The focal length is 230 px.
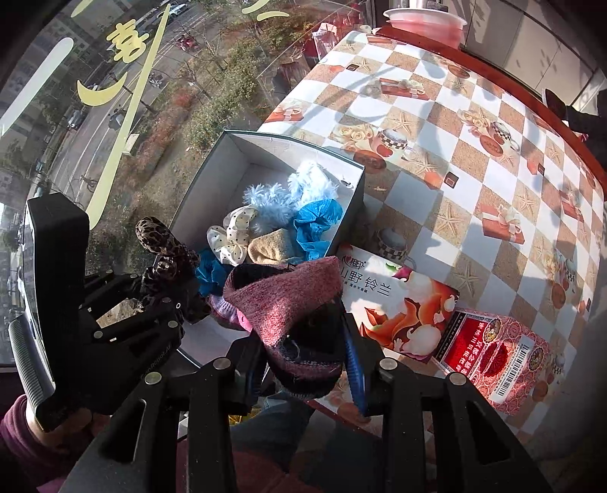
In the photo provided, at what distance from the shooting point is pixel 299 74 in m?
1.424

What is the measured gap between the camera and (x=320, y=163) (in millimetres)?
280

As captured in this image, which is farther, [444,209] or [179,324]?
[444,209]

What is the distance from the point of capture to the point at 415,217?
1.004 ft

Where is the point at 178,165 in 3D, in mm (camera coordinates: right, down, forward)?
(-961, -710, 1479)

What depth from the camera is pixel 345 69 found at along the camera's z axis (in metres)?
0.362

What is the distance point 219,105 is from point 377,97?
171.0 cm

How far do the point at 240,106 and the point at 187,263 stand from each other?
177.2 cm

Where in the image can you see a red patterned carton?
[497,360]

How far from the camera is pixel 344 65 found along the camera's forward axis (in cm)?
36.4

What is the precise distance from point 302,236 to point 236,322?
0.462 feet

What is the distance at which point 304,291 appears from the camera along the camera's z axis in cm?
10.4

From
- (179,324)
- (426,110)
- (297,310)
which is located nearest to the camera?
(297,310)

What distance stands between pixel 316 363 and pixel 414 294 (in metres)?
0.181

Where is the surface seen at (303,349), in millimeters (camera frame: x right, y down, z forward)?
(-1, 38, 95)

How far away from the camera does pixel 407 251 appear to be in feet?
0.995

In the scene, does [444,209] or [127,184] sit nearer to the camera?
[444,209]

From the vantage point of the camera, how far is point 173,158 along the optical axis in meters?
1.505
